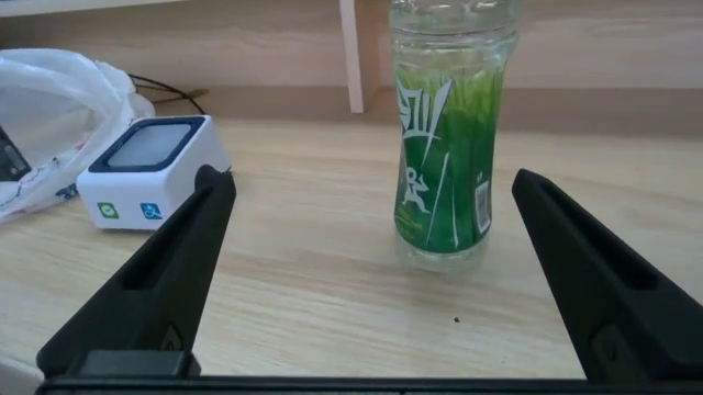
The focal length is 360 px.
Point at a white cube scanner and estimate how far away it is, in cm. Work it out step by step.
Pixel: (146, 170)
Endpoints: (92, 220), (212, 120)
Size in pixels = √((212 − 92)² + (220 − 120)²) = 156 px
Physical size ≈ 14.7 cm
Depth = focal length × physical size / size in pixels = 360 × 14.7 / 156 = 33.9 cm
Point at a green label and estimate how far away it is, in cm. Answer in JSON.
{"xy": [448, 132], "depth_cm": 20.3}
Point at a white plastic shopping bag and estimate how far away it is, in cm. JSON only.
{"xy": [49, 121], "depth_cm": 53.5}
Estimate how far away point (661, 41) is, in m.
0.420
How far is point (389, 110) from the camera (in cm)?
49.7
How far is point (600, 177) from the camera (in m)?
0.332
